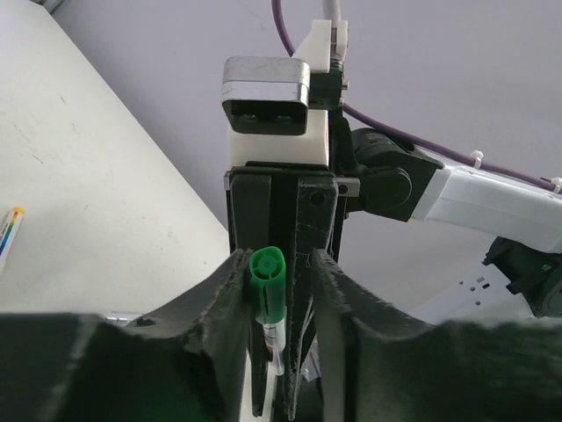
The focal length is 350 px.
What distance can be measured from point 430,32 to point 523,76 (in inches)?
6.98

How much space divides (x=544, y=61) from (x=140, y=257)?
70.7 cm

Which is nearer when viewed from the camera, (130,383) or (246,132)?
(130,383)

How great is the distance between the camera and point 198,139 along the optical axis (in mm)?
683

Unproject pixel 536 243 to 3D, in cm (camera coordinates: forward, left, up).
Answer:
(33.5, -25.0, -2.9)

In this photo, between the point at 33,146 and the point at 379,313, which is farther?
the point at 33,146

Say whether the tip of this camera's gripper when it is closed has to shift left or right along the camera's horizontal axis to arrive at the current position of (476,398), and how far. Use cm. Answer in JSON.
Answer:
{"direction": "right", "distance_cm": 1.7}

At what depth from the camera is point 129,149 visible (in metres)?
0.55

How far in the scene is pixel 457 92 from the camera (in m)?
0.60

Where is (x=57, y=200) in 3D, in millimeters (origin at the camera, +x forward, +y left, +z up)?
(357, 234, 14)

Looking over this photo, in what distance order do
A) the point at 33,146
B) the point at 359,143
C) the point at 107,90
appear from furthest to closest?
1. the point at 107,90
2. the point at 33,146
3. the point at 359,143

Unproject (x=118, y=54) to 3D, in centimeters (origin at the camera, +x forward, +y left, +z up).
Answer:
(64.7, 30.8, 30.4)

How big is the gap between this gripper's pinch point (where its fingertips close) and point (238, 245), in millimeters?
48

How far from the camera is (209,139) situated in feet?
2.24

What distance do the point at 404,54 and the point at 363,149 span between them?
0.41 m

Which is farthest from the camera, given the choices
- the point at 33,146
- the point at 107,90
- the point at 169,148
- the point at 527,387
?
the point at 169,148

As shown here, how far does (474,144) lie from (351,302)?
64.9 cm

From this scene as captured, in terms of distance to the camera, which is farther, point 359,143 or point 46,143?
point 46,143

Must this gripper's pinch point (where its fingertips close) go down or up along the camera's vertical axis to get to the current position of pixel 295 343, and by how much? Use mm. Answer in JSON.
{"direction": "down", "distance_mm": 49}

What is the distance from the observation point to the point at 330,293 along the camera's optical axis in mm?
94

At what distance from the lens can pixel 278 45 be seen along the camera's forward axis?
24.54 inches

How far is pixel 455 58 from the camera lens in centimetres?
58.9

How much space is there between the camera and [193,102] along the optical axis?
26.13 inches

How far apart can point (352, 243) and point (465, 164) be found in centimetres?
41.6

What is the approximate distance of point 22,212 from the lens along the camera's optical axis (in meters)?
0.30

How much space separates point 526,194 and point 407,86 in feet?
1.20

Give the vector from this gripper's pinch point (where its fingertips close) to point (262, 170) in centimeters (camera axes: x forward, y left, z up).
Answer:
(4.5, 1.1, 4.2)
